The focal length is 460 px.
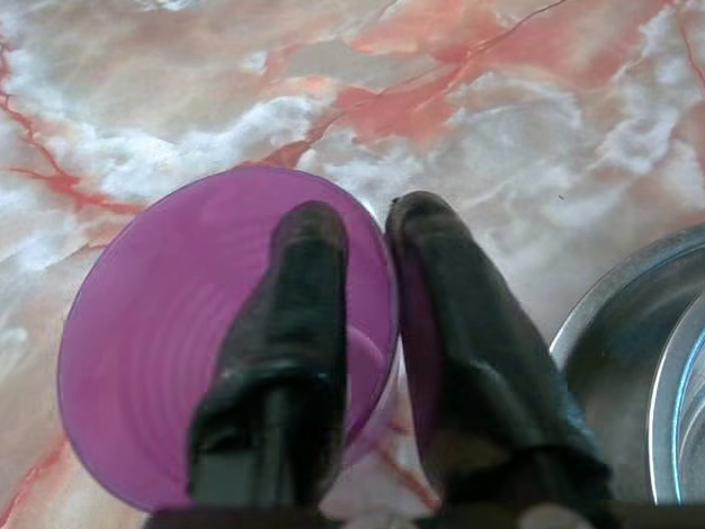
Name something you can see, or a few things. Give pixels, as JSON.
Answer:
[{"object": "purple cup", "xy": [216, 333]}]

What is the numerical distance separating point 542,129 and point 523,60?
0.173 feet

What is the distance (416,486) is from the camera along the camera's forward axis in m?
0.148

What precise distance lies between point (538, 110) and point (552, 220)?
0.066m

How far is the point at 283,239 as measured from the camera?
0.087m

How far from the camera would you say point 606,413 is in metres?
0.132

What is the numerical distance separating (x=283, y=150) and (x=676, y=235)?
170mm

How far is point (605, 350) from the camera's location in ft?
0.456

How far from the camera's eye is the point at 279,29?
285 millimetres

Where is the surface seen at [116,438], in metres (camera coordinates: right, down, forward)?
(-0.054, 0.040, 0.105)

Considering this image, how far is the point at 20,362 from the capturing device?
7.41 inches

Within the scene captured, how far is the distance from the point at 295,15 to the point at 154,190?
152 millimetres

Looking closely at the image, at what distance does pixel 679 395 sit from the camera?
108mm

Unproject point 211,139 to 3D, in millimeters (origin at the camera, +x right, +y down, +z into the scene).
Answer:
(-75, -67, 242)

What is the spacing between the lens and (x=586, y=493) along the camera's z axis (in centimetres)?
6.1

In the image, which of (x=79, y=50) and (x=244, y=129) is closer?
(x=244, y=129)

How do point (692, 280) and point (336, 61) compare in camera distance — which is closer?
point (692, 280)

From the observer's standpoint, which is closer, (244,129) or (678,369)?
(678,369)
